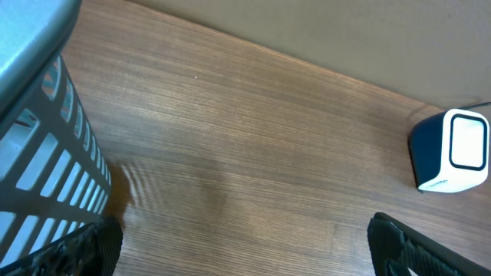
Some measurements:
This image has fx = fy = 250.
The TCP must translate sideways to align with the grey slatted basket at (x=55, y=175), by 10.9 centimetres left.
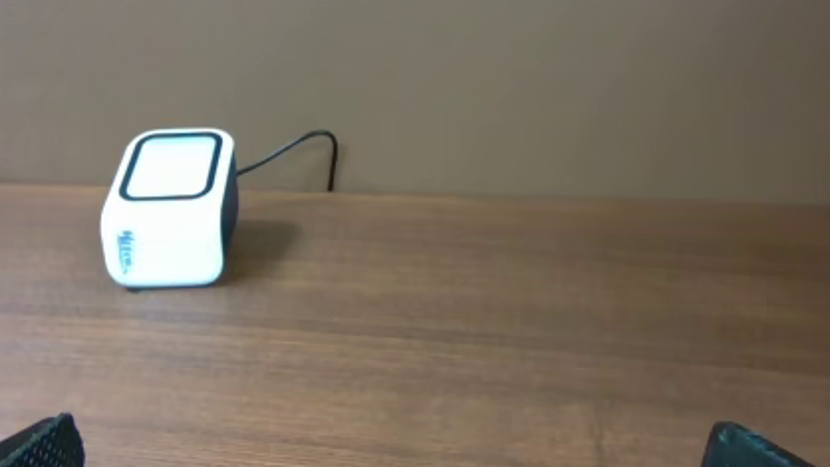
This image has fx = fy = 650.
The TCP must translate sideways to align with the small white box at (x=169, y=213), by 16.4 centimetres left.
